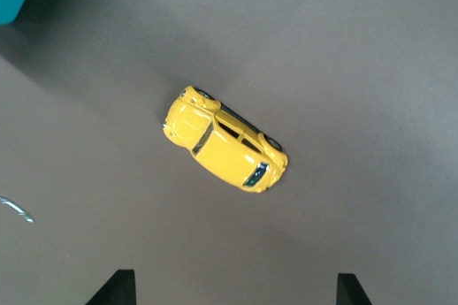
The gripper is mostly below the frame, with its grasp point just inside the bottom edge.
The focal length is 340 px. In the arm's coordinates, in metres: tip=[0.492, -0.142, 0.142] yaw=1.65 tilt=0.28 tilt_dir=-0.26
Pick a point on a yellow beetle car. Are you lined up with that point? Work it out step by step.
Yellow beetle car: pixel (226, 144)
Going straight down, the gripper lands at: (259, 187)
Offset right in the image ≈ -0.023 m
Offset up in the image ≈ 0.039 m
Image right, in the arm's axes = (cos(yaw), sin(yaw)) = (cos(1.65), sin(1.65)) = (-0.079, 0.997)
Image up, in the arm's axes = (-sin(yaw), cos(yaw)) = (-0.997, -0.079)
Move = offset right × image right + offset up × image up = -0.023 × (-0.079, 0.997) + 0.039 × (-0.997, -0.079) = (-0.037, -0.026) m
Goal = tip + move = (0.492, -0.142) + (-0.037, -0.026) = (0.455, -0.168) m
Length of the move = √((-0.037)² + (-0.026)²) = 0.045 m
Lined up (within 0.02 m)? 0.045 ≥ 0.02, so no
